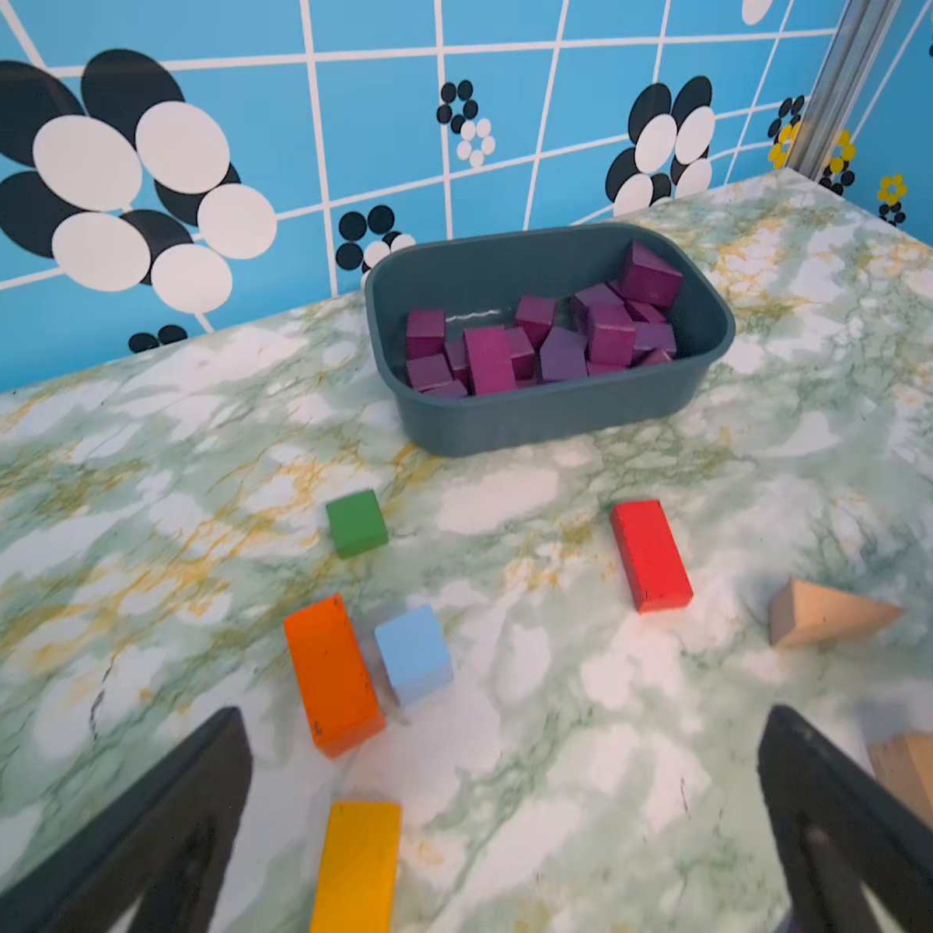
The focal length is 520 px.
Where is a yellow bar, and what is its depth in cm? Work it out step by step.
Location: (361, 850)
Endpoints: (321, 864), (396, 873)
Span in pixels = √((396 - 321)² + (873 - 864)²) = 76 px
Actual span ≈ 3.1 cm
Depth = focal length × actual span / span in pixels = 520 × 3.1 / 76 = 21.2 cm
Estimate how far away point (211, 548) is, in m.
0.312
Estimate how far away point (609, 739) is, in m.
0.257
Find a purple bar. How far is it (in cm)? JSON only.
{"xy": [491, 367], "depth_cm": 35.5}
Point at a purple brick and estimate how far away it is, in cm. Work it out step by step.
Location: (651, 283)
Endpoints: (624, 267), (680, 286)
Span in pixels = √((680 - 624)² + (286 - 267)²) = 59 px
Actual span ≈ 4.6 cm
Depth = focal length × actual span / span in pixels = 520 × 4.6 / 59 = 40.5 cm
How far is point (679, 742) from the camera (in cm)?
25.7
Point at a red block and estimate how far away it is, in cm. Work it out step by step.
Location: (641, 529)
Endpoints: (635, 501), (667, 609)
Span in pixels = √((667 - 635)² + (609 - 501)²) = 113 px
Actual span ≈ 6.2 cm
Depth = focal length × actual span / span in pixels = 520 × 6.2 / 113 = 28.5 cm
